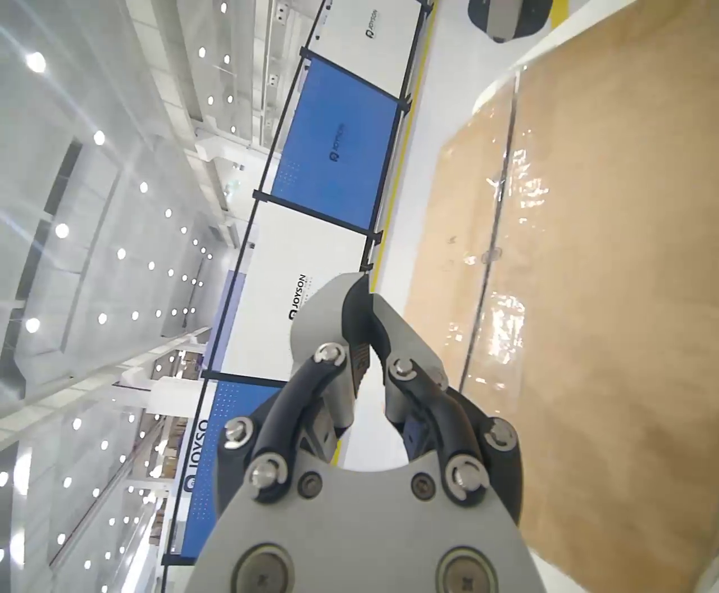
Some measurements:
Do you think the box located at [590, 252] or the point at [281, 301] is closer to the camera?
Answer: The box located at [590, 252] is closest.
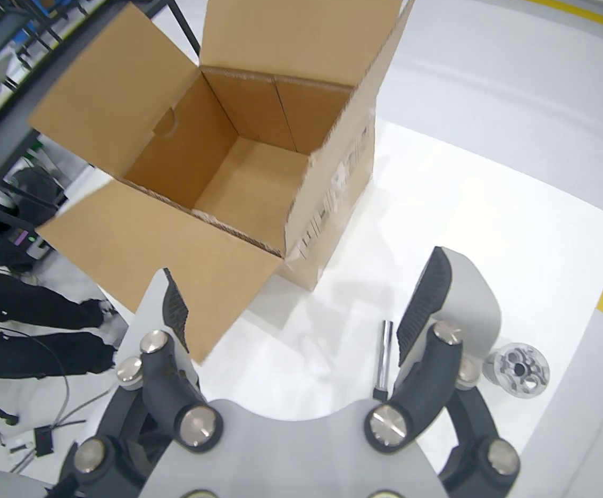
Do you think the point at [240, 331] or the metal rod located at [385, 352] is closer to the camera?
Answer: The metal rod located at [385, 352] is closest.
